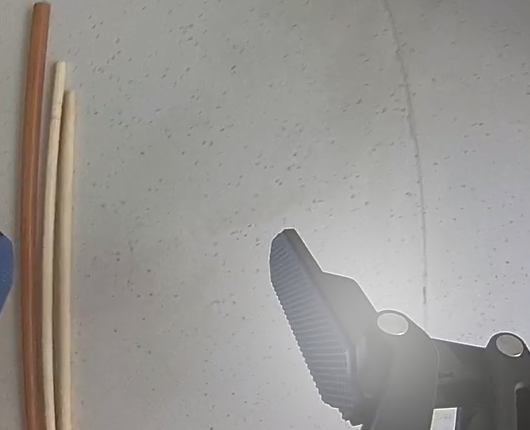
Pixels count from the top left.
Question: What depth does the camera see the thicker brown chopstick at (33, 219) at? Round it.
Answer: Around 18 cm.

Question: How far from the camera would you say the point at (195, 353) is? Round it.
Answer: Around 18 cm.

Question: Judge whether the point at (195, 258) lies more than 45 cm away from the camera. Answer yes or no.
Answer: No.

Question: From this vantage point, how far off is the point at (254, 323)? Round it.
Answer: Around 18 cm.

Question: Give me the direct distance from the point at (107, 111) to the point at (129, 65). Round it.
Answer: Around 2 cm.

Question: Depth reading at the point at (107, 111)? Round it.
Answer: Around 18 cm.

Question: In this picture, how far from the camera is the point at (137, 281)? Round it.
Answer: Around 18 cm.

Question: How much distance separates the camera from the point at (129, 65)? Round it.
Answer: Around 18 cm.

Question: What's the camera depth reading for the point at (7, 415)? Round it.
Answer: Around 19 cm.

